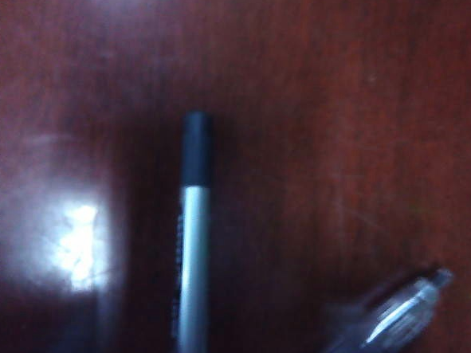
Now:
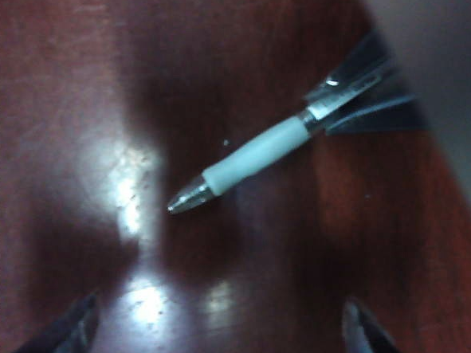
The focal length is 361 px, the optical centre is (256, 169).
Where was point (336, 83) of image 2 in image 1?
moved
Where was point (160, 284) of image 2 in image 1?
out of view
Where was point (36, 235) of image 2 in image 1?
out of view
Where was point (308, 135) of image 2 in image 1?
moved
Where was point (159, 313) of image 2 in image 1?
out of view
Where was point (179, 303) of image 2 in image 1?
out of view
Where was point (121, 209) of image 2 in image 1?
out of view
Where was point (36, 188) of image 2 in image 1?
out of view
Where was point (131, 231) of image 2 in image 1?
out of view
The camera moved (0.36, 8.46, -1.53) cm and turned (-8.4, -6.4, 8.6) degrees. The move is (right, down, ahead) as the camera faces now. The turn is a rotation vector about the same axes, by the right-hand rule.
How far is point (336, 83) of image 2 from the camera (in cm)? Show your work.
Same point in image 1: it moved, so can't triangulate
Estimated depth: about 12.4 cm
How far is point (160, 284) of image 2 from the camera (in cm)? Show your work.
Same point in image 1: out of view, so can't triangulate
Estimated depth: about 13.5 cm
